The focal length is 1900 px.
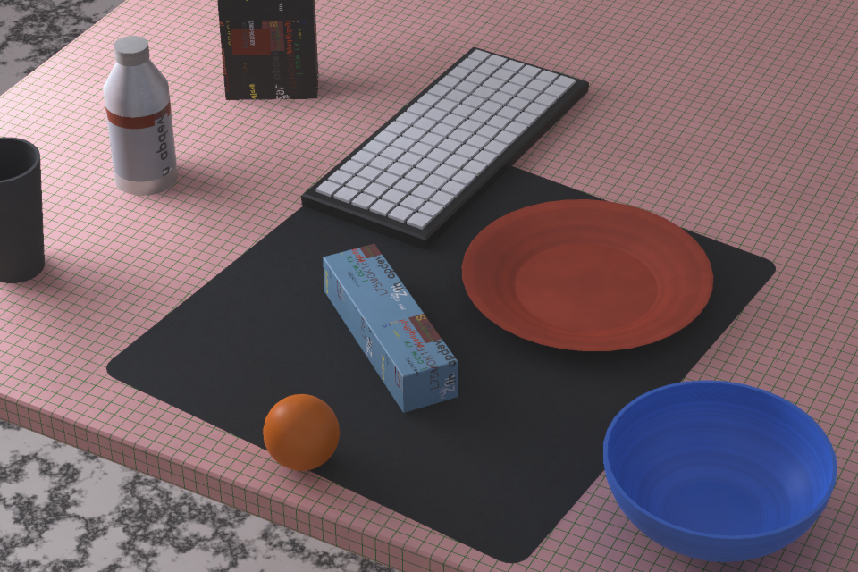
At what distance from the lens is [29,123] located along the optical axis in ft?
5.91

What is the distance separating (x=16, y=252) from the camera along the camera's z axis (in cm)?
158.3

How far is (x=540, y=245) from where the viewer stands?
163.3 cm

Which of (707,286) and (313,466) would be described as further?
(707,286)

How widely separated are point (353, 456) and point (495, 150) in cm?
40.8

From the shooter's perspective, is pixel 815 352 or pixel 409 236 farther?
pixel 409 236

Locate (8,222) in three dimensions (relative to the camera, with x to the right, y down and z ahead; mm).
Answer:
(-346, -52, 1560)

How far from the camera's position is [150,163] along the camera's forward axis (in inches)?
66.44

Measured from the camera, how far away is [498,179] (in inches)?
67.73

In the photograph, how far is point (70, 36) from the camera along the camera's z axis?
3427mm

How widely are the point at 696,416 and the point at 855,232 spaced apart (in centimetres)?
32.8

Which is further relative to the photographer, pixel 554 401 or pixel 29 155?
pixel 29 155

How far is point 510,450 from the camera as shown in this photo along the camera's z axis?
4.716ft

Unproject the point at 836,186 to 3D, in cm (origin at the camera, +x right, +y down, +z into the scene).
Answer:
(36.8, -9.0, 171.3)

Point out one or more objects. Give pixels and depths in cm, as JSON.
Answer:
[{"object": "plate", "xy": [587, 275], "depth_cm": 160.2}, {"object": "bowl", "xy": [719, 469], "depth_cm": 141.1}]

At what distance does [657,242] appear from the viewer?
162.6 centimetres

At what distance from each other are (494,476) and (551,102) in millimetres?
500

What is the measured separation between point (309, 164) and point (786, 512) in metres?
0.59
